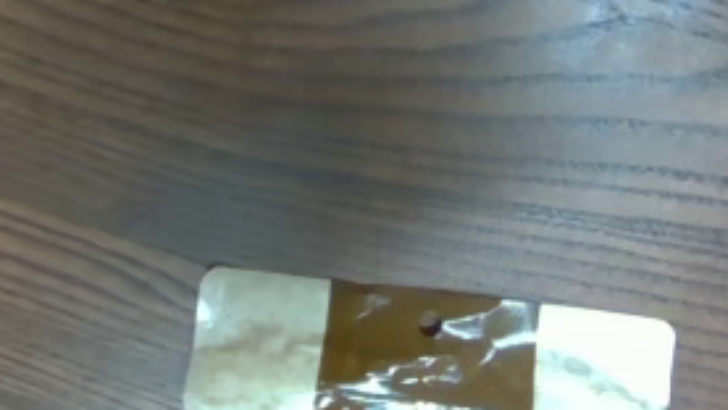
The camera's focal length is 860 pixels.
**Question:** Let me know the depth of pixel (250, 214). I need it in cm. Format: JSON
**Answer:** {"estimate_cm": 28.7}

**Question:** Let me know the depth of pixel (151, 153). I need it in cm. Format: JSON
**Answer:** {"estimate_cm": 28.3}

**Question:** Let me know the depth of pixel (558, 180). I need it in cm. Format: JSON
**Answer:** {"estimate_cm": 27.6}

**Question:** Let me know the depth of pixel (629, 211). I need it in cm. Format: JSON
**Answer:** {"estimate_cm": 27.8}

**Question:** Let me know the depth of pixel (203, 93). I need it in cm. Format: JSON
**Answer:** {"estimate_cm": 27.6}

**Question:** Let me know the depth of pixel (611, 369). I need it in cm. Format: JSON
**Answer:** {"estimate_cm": 28.7}

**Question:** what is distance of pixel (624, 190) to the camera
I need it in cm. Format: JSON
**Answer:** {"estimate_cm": 27.6}

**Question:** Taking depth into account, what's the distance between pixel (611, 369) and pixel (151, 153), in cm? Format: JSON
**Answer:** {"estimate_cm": 16.7}

